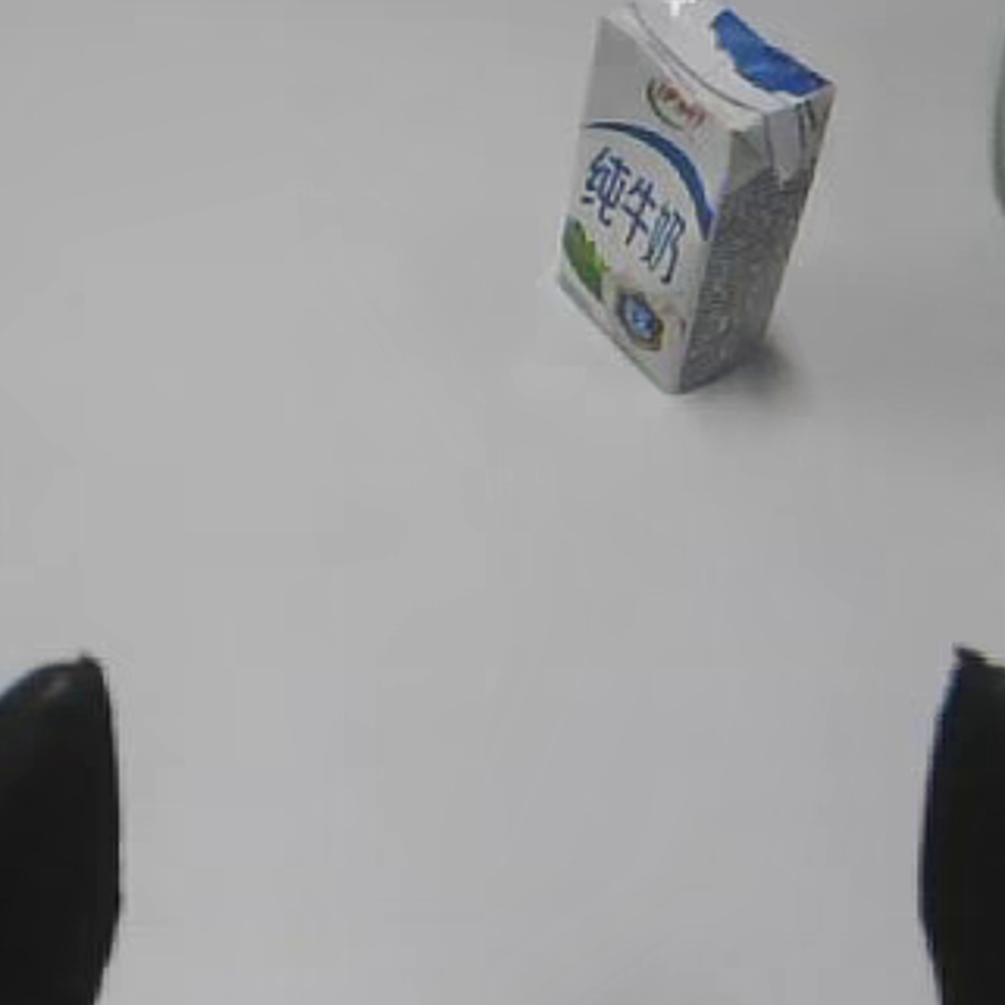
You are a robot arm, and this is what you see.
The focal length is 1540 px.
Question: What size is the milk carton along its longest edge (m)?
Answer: 0.108 m

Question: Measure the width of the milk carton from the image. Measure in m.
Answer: 0.068 m

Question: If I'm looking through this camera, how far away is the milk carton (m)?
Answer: 0.412 m

